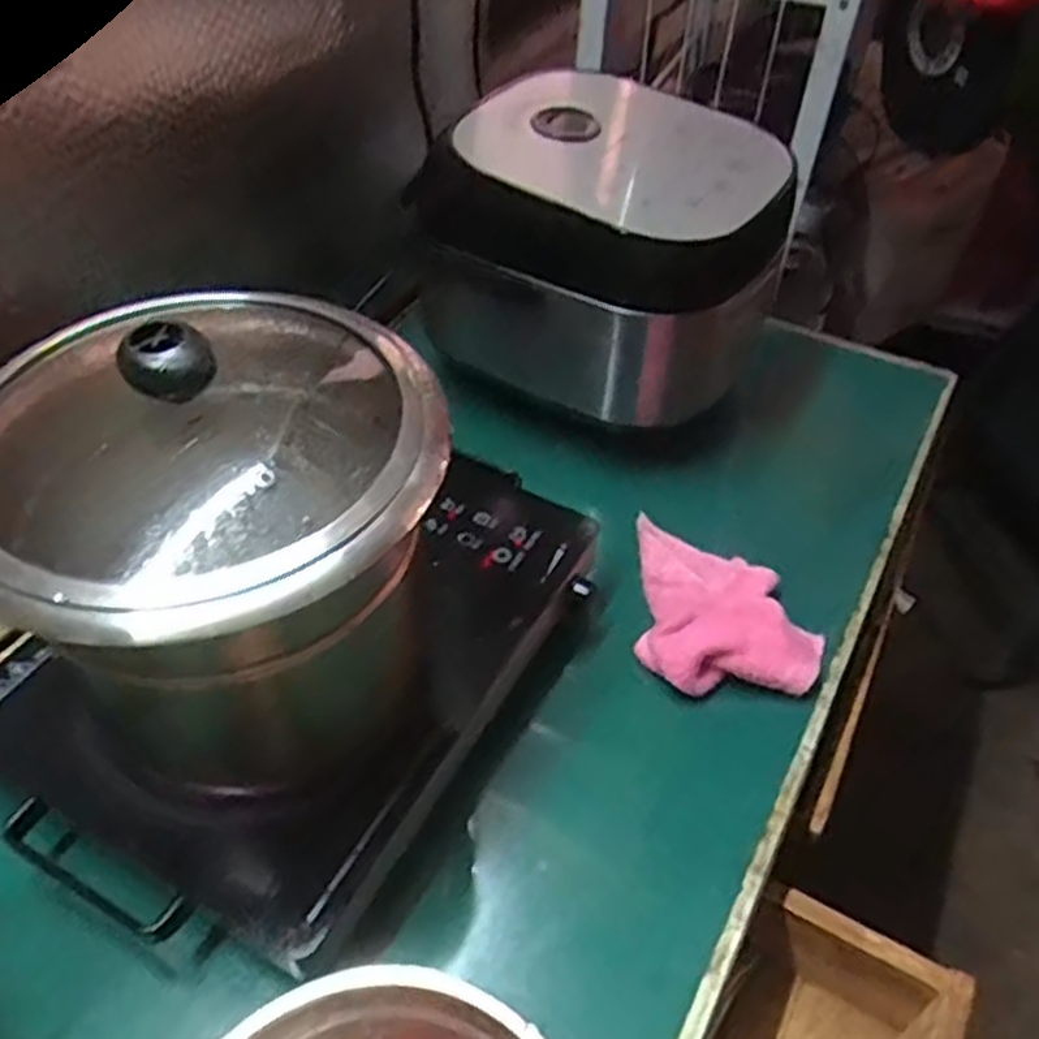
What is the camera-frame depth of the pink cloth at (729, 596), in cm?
74.6
